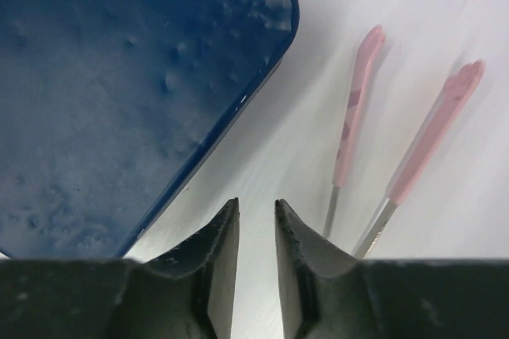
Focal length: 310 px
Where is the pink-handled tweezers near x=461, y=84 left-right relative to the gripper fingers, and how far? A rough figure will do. Right 13 cm
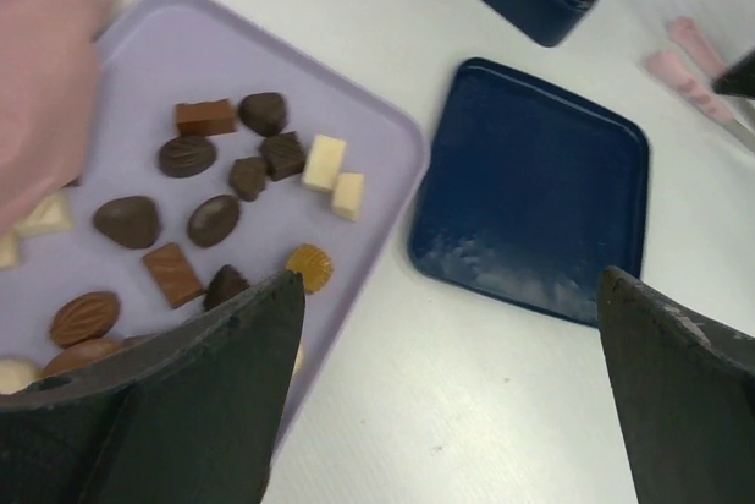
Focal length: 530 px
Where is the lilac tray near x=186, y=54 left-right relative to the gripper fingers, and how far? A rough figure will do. Left 18 cm
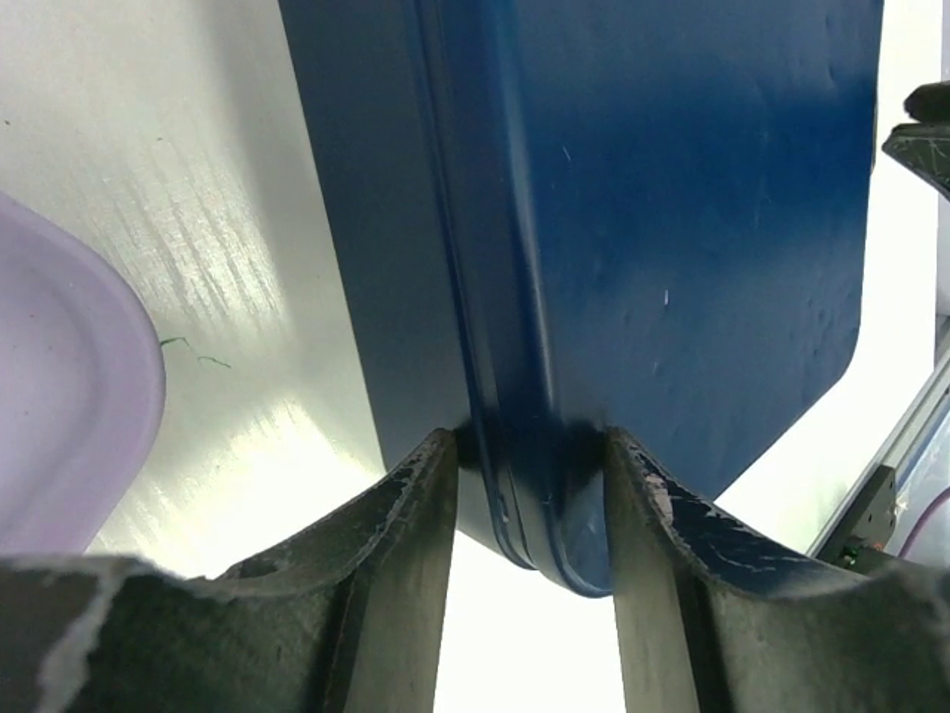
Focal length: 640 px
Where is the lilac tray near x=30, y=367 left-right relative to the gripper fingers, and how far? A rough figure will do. Left 10 cm
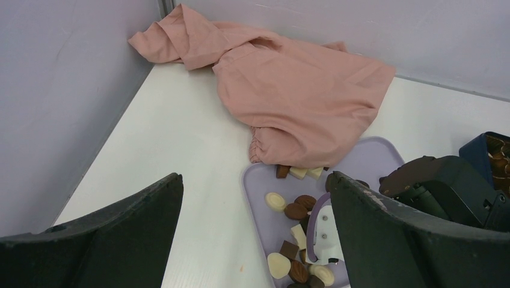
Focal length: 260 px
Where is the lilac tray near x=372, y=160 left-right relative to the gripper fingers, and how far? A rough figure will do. Right 22 cm
